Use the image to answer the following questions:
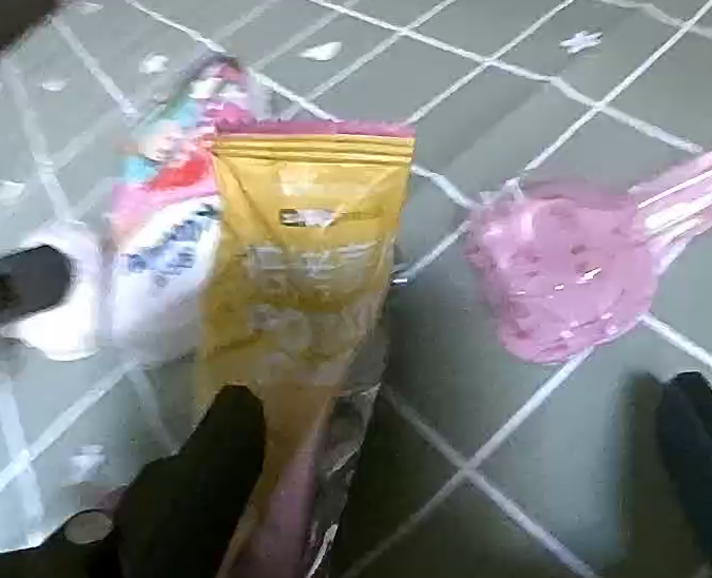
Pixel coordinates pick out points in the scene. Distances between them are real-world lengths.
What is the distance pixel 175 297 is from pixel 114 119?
0.526 ft

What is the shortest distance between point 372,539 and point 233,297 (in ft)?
0.195

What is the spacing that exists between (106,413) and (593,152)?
15.5 centimetres

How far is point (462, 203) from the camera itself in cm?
17.0

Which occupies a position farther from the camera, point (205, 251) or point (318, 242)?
point (205, 251)

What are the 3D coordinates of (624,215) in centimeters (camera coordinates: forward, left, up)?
(14.7, -6.5, 1.7)

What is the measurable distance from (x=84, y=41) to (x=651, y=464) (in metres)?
0.414

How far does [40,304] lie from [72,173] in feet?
0.373

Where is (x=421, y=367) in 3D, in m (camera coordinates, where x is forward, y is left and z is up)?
(0.146, -0.015, -0.018)

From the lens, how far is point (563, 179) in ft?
0.530

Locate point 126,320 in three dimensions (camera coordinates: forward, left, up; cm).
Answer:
(16.9, 6.3, -0.9)

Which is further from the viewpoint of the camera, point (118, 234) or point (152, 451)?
point (118, 234)

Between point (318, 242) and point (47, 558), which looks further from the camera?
point (318, 242)

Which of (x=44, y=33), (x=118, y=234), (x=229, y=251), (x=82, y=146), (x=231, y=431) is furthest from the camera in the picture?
(x=44, y=33)

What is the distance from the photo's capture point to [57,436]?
0.179m

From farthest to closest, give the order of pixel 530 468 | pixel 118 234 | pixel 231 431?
1. pixel 118 234
2. pixel 530 468
3. pixel 231 431

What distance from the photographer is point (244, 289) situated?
0.142 metres

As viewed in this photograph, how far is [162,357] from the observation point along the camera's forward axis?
0.178 meters

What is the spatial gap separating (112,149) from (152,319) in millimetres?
132

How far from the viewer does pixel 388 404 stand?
145mm

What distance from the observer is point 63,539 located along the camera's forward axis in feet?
0.251

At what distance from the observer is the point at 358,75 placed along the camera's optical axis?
0.227 meters

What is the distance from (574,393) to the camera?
127mm
